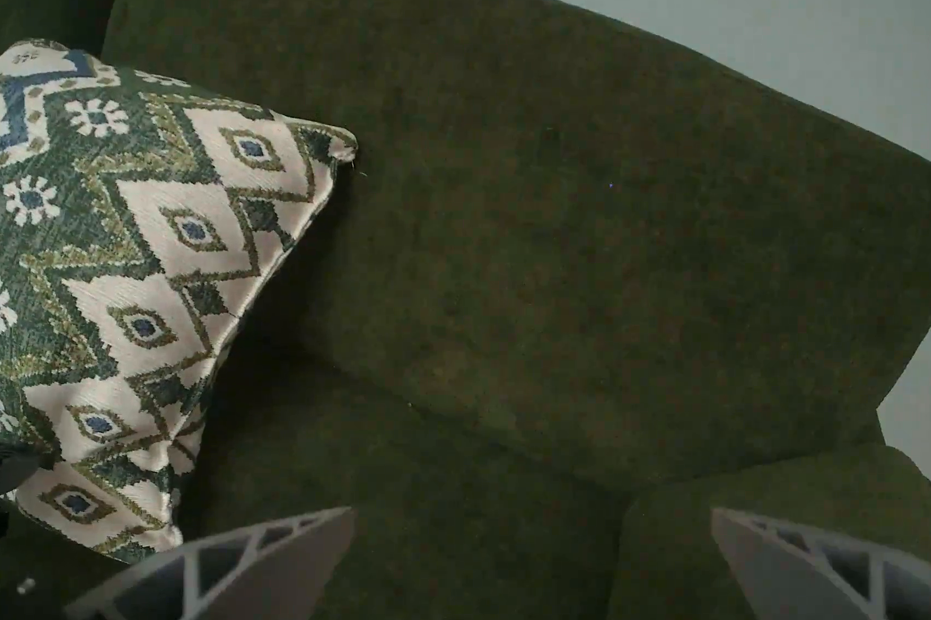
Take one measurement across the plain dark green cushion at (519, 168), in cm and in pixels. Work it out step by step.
Physical size ≈ 43.5 cm
Edge pixels: (420, 404), (586, 12)
Size in pixels = √((586 - 420)² + (404 - 12)²) = 426 px
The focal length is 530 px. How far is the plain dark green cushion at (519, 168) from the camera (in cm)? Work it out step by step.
Distance from the camera = focal length × physical size / size in pixels = 530 × 43.5 / 426 = 54.1 cm
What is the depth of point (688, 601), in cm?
39.9
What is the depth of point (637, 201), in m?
0.48
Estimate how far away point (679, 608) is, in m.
0.40
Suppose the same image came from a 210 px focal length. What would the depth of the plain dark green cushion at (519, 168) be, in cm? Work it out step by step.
Distance from the camera = focal length × physical size / size in pixels = 210 × 43.5 / 426 = 21.4 cm
